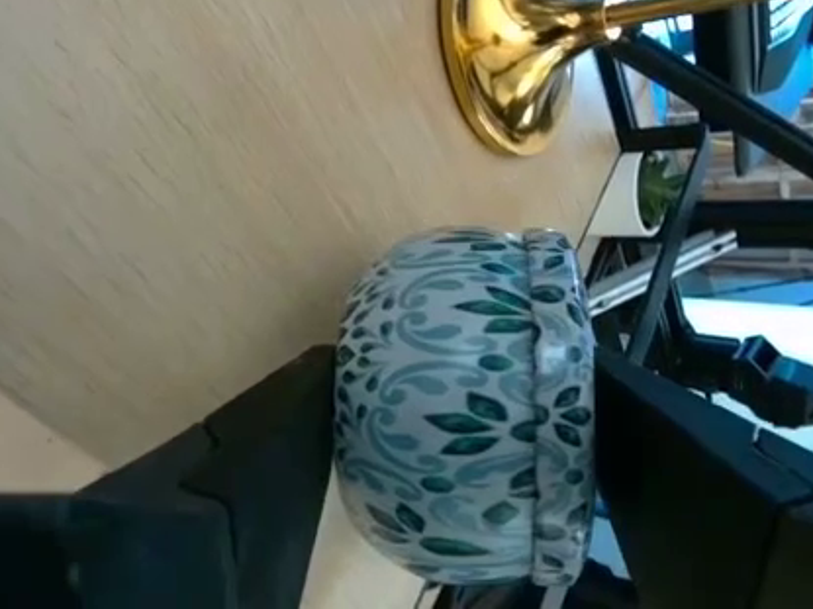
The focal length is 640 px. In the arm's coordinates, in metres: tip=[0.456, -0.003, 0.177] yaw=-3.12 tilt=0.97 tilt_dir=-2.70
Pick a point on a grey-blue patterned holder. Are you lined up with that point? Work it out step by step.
Grey-blue patterned holder: pixel (463, 402)
Where the gripper would land, going straight down: (318, 356)
Gap right in the image ≈ -0.021 m (measured in the arm's xy plane; from this camera angle, the point appears right of the landing spot)
Gap up in the image ≈ 0.000 m
Image right, in the arm's axes = (cos(yaw), sin(yaw)) = (cos(-3.12), sin(-3.12)) = (-1.000, -0.022)
Image up, in the arm's axes = (-sin(yaw), cos(yaw)) = (0.022, -1.000)
Move = gap right × image right + gap up × image up = -0.021 × (-1.000, -0.022) + 0.000 × (0.022, -1.000) = (0.021, 0.000) m
Target = tip + move = (0.456, -0.003) + (0.021, 0.000) = (0.477, -0.003) m
Distance to move = √(0.021² + 0.000²) = 0.021 m
Lined up (within 0.02 m)? 0.021 ≥ 0.02, so no
